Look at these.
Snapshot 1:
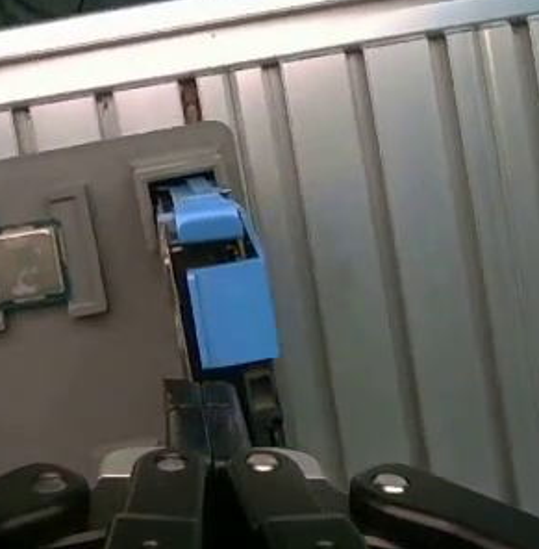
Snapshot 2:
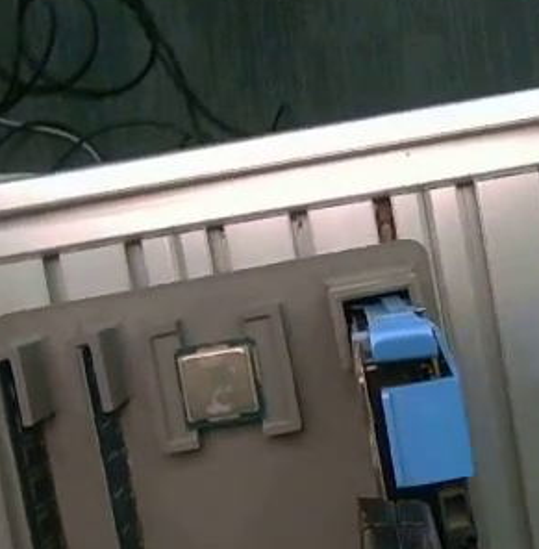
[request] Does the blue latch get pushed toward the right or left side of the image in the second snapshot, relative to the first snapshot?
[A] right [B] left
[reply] [A]
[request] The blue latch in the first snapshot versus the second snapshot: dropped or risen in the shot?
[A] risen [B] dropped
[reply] [A]
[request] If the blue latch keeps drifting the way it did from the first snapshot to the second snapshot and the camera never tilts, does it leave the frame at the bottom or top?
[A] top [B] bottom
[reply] [B]
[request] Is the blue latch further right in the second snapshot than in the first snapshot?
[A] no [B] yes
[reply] [B]
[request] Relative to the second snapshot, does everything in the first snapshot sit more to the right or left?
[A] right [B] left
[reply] [B]
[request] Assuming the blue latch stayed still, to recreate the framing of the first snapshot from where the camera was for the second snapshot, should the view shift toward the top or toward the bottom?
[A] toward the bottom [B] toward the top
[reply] [A]
